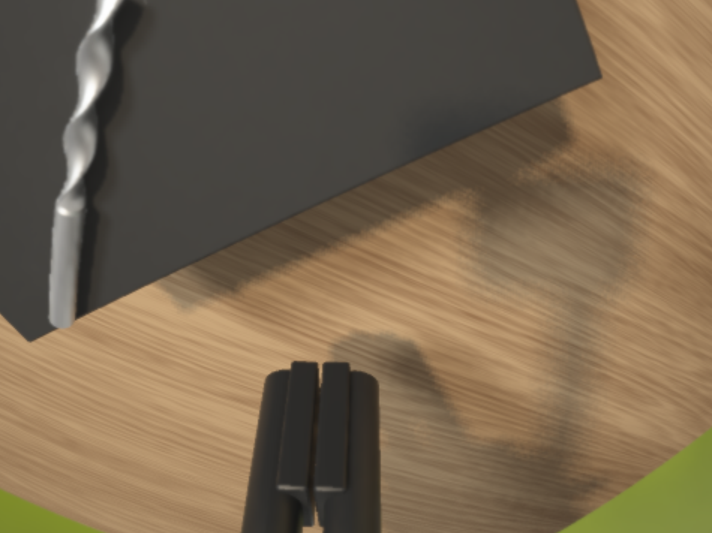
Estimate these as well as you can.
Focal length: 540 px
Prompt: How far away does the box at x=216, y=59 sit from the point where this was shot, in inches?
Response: Roughly 2.7 in.

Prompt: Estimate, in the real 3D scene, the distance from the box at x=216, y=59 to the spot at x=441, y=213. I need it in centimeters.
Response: Roughly 9.2 cm.

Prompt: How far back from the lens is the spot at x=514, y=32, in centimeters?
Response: Roughly 6.5 cm.

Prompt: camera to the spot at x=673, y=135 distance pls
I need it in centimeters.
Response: Roughly 13.1 cm.

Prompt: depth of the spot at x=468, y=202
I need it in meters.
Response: Roughly 0.146 m.

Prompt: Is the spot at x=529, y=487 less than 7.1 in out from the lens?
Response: No.

